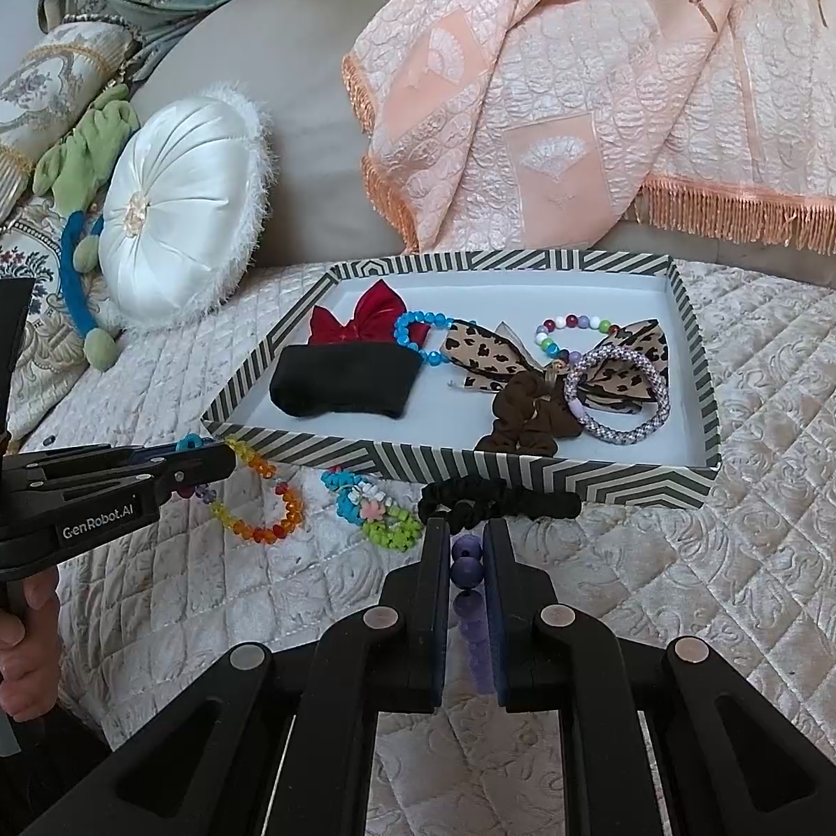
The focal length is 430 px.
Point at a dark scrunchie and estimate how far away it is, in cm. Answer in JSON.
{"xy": [470, 499], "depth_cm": 22.0}
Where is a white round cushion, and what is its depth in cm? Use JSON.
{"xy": [186, 196], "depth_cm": 42.3}
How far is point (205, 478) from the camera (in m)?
0.192
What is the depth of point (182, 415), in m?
0.359
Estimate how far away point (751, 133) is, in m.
0.258
